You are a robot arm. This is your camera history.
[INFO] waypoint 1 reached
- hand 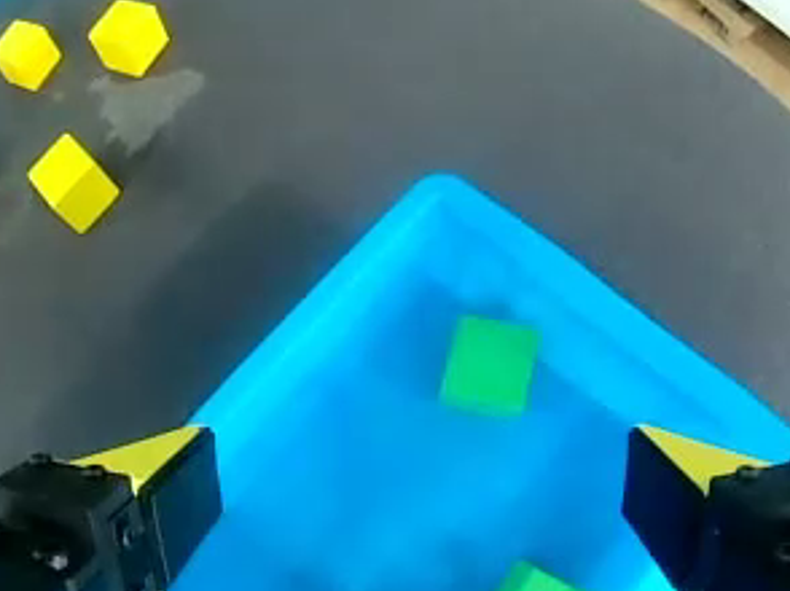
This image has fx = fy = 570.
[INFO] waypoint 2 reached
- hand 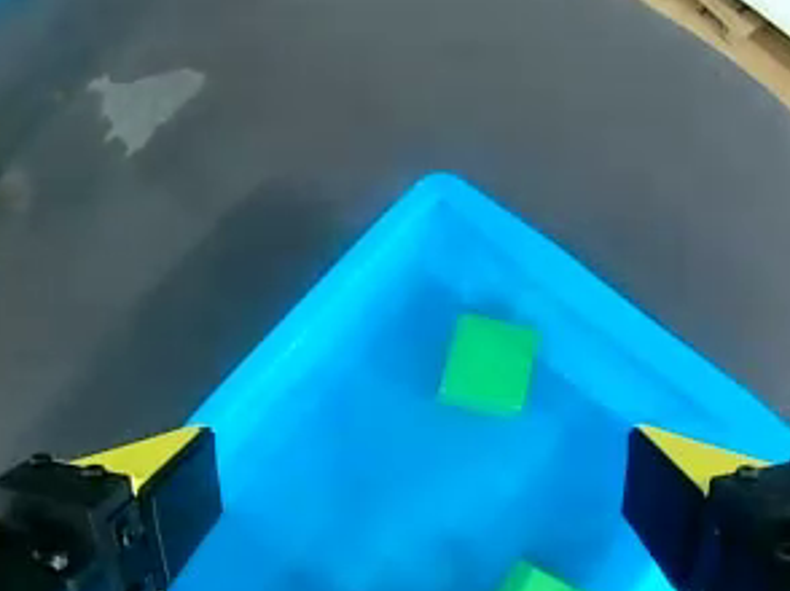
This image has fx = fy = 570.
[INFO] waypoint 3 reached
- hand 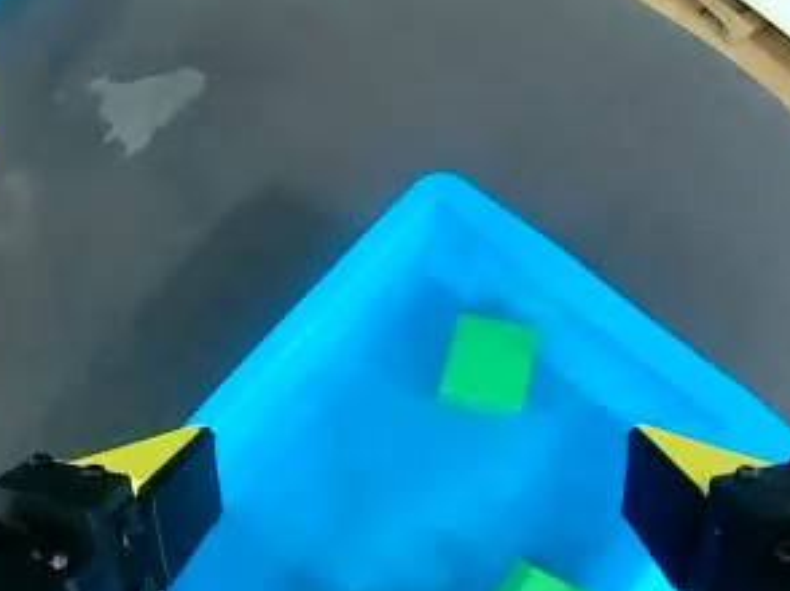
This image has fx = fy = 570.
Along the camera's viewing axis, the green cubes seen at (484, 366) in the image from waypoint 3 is 20 centimeters out.
